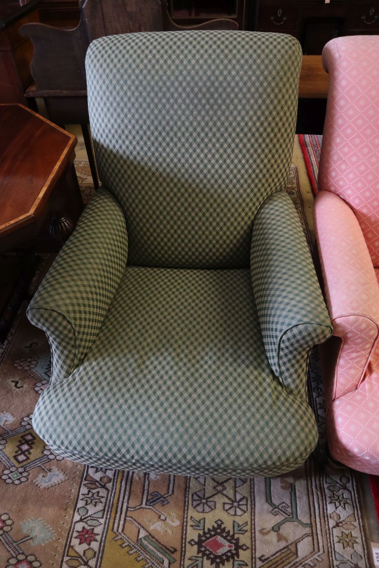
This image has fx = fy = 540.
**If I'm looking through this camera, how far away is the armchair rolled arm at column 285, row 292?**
I'd say 120.4 centimeters.

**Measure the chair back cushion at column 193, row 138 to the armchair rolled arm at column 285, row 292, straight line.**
They're about 49.1 centimeters apart.

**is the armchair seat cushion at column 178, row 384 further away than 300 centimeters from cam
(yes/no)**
No

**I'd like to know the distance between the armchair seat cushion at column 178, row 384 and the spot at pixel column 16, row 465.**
~58.0 centimeters

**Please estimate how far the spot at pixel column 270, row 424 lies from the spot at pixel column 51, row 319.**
Roughly 52.5 centimeters.

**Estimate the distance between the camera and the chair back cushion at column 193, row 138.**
Estimated at 140.1 centimeters.

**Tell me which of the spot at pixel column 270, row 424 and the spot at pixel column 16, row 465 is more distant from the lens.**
It's the spot at pixel column 16, row 465.

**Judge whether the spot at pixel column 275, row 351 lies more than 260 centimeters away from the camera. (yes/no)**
No

